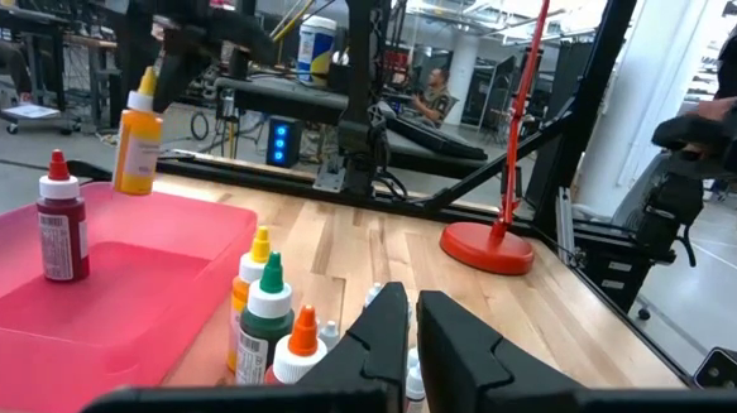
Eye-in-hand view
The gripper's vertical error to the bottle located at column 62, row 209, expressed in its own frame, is 0.052 meters down.
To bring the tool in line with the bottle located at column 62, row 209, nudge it left.
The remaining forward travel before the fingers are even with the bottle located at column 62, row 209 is 0.257 meters.
